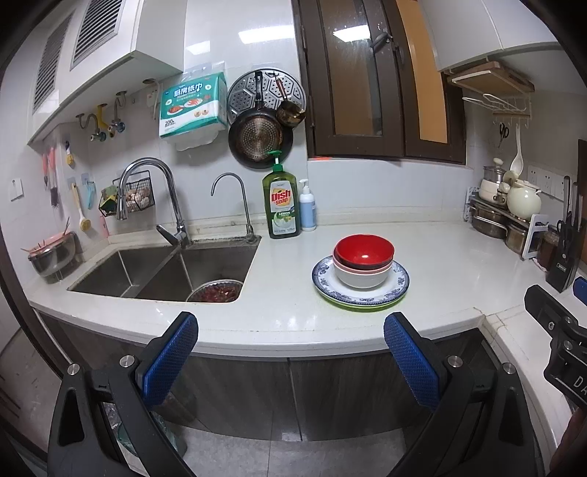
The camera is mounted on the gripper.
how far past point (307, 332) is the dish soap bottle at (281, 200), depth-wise 32.7 cm
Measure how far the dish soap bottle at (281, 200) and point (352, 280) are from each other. 38.4 cm
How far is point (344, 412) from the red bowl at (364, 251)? 45.9 cm
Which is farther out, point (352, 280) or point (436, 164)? point (436, 164)
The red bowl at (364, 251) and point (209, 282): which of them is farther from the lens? point (209, 282)
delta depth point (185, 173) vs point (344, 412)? 27.7 cm
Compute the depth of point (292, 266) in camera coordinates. 58.7 cm
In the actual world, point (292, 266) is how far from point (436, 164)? 72.4 cm
